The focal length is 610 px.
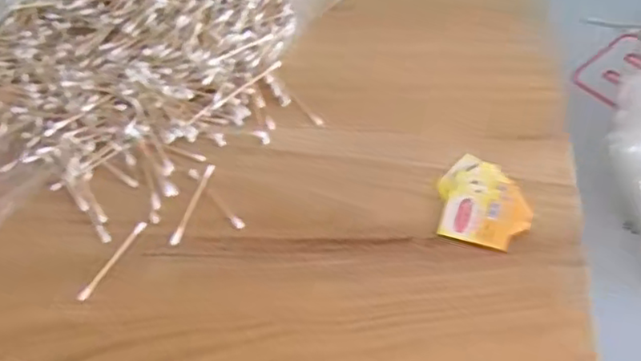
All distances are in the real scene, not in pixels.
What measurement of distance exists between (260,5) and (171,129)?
156mm

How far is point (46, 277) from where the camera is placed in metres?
0.431

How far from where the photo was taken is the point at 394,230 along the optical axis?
45.0 cm

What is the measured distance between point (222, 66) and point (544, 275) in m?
0.305

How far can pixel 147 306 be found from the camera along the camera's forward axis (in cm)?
43.0

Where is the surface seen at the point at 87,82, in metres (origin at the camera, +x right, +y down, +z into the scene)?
(-0.198, -0.083, 0.521)

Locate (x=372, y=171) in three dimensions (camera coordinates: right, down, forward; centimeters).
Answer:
(4.2, -0.7, 48.7)

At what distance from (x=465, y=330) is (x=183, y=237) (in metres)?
0.213

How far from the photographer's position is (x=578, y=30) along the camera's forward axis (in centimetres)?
60.8

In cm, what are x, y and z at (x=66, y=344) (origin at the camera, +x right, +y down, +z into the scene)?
(-17.2, 11.1, 41.6)

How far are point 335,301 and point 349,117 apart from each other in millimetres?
167

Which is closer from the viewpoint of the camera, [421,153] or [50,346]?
[50,346]

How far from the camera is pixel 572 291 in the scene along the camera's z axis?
1.294 ft

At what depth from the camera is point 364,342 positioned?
1.289 feet

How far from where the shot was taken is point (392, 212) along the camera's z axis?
460 mm

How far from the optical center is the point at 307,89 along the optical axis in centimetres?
52.2

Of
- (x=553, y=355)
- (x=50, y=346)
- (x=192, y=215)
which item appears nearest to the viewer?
(x=553, y=355)

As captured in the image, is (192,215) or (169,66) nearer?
(192,215)

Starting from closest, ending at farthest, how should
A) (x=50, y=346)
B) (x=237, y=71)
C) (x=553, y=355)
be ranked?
(x=553, y=355), (x=50, y=346), (x=237, y=71)

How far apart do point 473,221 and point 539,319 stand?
8.2 cm

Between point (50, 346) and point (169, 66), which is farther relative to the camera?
point (169, 66)

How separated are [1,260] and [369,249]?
262 mm

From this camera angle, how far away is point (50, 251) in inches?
17.44
